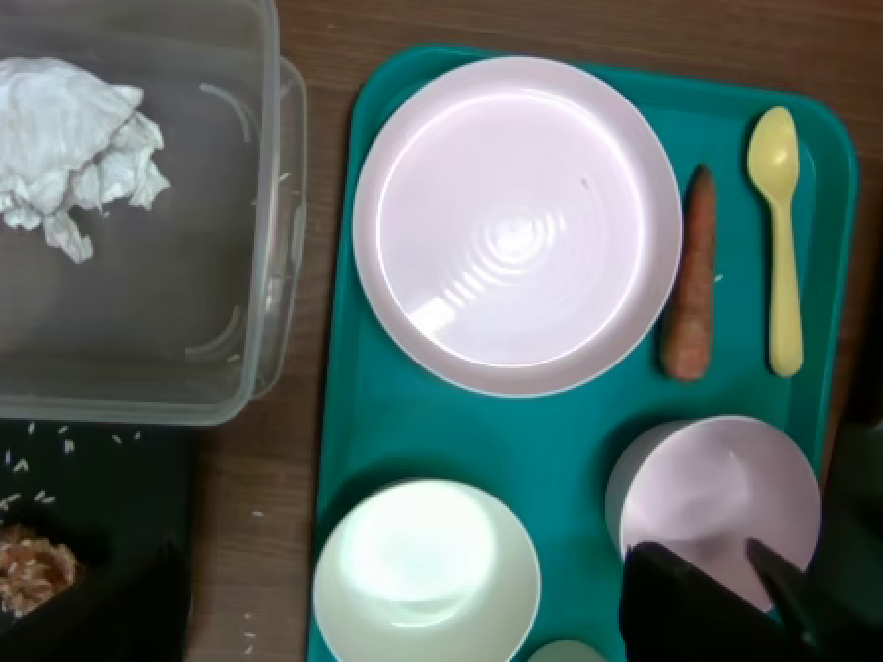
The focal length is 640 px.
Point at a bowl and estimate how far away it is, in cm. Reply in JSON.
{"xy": [430, 574], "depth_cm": 37.6}
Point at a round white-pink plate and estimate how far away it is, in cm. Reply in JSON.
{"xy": [517, 207], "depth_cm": 36.6}
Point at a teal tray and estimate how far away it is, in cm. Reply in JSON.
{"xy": [535, 448], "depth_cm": 38.4}
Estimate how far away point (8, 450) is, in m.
0.349
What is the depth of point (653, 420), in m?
0.392
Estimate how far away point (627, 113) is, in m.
0.359
